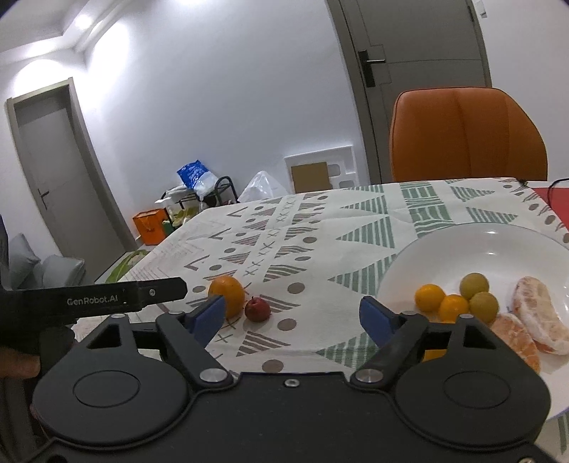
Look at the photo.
[request] Okay, the spot at pixel column 480, row 296 versus the spot at pixel column 323, row 436: which one's closer to the camera? Answer in a sentence.
[reply] Of the spot at pixel column 323, row 436 and the spot at pixel column 480, row 296, the one nearer the lens is the spot at pixel column 323, row 436.
[request] Compute the depth of the spot at pixel column 203, row 400 in camera coordinates. Give it in cm. Answer in a sentence.
[reply] The range from the camera to the spot at pixel column 203, row 400 is 4.7 cm.
[request] What is the Euclidean distance between the spot at pixel column 443, row 297 and the spot at pixel column 480, row 296, in cm? Answer in a sentence.
[reply] The real-world distance between the spot at pixel column 443, row 297 and the spot at pixel column 480, row 296 is approximately 3.2 cm.
[request] Compute the norm of the vector from the spot at pixel column 79, row 202 to the spot at pixel column 323, row 436. Give it in cm. Answer in a sentence.
[reply] A string stretched from the spot at pixel column 79, row 202 to the spot at pixel column 323, row 436 would measure 295.3 cm.
